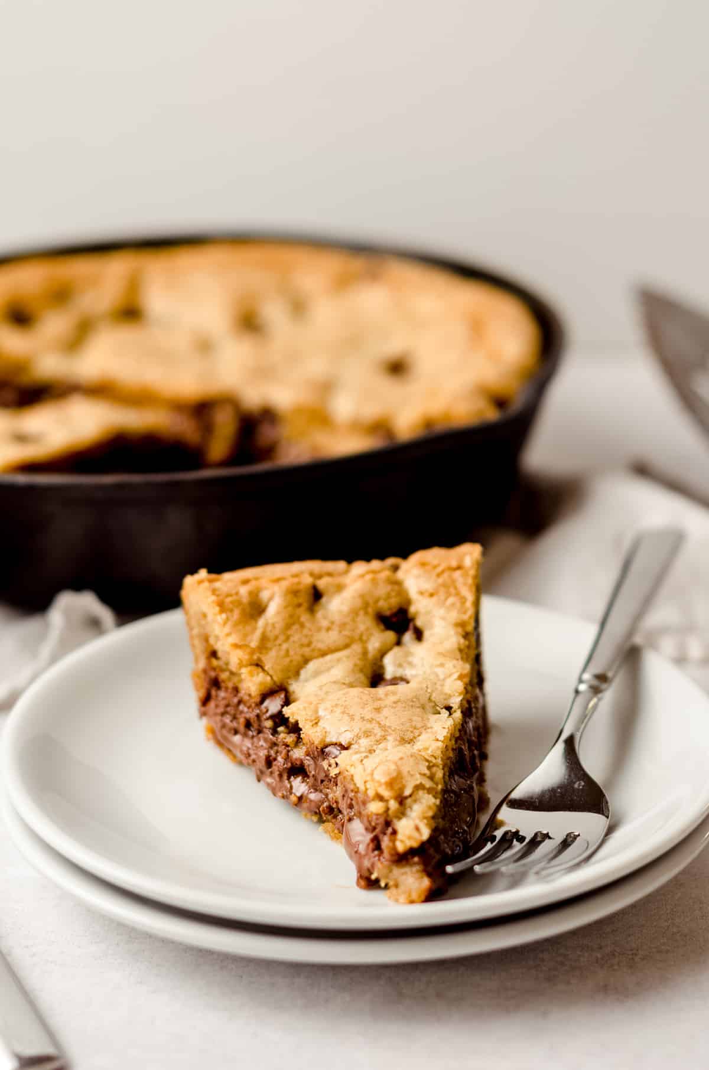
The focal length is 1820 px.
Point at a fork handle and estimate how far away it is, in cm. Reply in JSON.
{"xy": [621, 620], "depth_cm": 60.4}
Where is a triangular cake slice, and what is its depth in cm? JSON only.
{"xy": [353, 701], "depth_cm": 52.2}
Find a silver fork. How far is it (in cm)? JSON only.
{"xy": [561, 778], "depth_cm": 52.5}
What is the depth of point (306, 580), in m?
0.575
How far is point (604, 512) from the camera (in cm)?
76.4
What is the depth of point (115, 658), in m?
0.601
